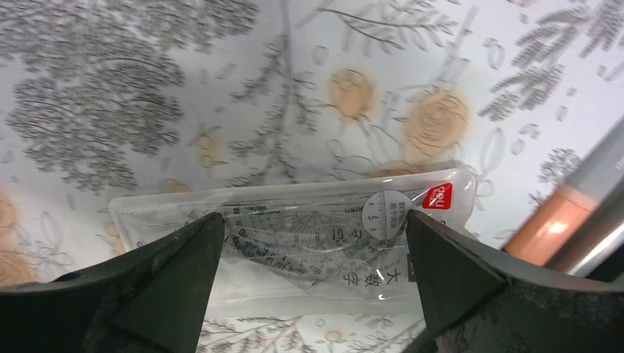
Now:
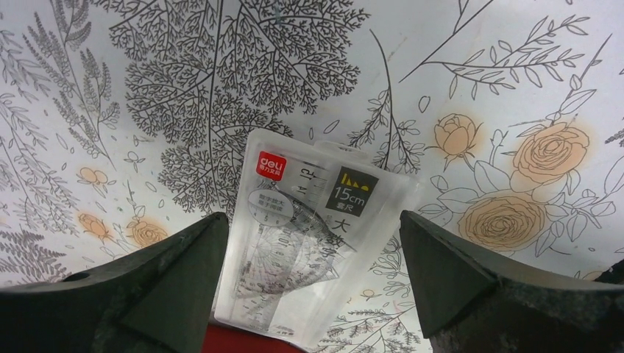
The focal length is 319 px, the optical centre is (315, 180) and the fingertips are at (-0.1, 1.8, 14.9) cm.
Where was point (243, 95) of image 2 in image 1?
[127, 22]
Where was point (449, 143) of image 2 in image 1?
[344, 103]
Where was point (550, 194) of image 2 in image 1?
[436, 167]
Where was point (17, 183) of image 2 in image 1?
out of view
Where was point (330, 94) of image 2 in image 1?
[226, 32]
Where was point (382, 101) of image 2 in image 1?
[279, 48]
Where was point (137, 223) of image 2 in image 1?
out of view
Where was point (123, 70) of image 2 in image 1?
out of view
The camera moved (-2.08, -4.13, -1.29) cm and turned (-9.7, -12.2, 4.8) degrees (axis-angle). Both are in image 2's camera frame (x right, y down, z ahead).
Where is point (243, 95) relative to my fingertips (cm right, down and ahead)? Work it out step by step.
Same point in image 1: (127, 22)
Lens distortion: small
Corrected for the turn = (127, 22) rotated by (9.7, 12.2, -4.8) degrees = (182, -17)
Disparity in y = -17 - 95 = -112 px
Pixels from centre = -17 - 180 = -197 px
Depth = (focal length * move down - pixels from centre * move ahead) / disparity = (319 * (-4.13) - (-197) * (-1.29)) / (-112) = (-1317.47 - 254.13) / (-112) = -1571.6 / (-112) = 14.0 cm
Right of the camera = (x - centre x) * depth / focal length = (243 - 315) * 14.0 / 319 = -3.2 cm
Down from the camera = (y - centre y) * depth / focal length = (95 - 180) * 14.0 / 319 = -3.7 cm
From the fingertips = (right, down, depth) - fingertips = (-3.2, -3.7, 14.0) - (-0.1, 1.8, 14.9) = (-3.1, -5.5, -0.9) cm
Is that point where the fingertips would close? no
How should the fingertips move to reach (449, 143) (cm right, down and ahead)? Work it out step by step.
Same point in image 1: (344, 103)
Lens distortion: small
Corrected for the turn = (344, 103) rotated by (9.7, 12.2, -4.8) degrees = (409, 32)
Disparity in y = 32 - 143 = -111 px
Pixels from centre = 32 - 180 = -148 px
Depth = (focal length * move down - pixels from centre * move ahead) / disparity = (319 * (-4.13) - (-148) * (-1.29)) / (-111) = (-1317.47 - 190.92) / (-111) = -1508.39 / (-111) = 13.6 cm
Right of the camera = (x - centre x) * depth / focal length = (449 - 315) * 13.6 / 319 = 5.7 cm
Down from the camera = (y - centre y) * depth / focal length = (143 - 180) * 13.6 / 319 = -1.6 cm
From the fingertips = (right, down, depth) - fingertips = (5.7, -1.6, 13.6) - (-0.1, 1.8, 14.9) = (5.8, -3.4, -1.3) cm
Is that point where the fingertips would close? no
